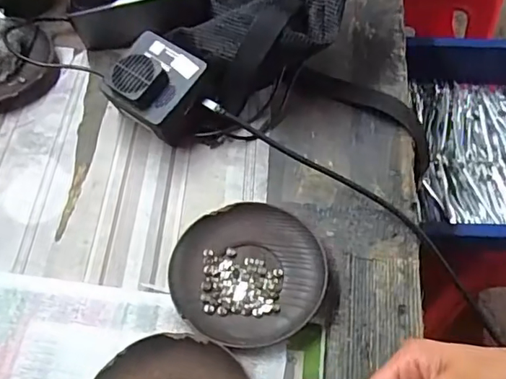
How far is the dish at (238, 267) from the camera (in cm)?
39.9
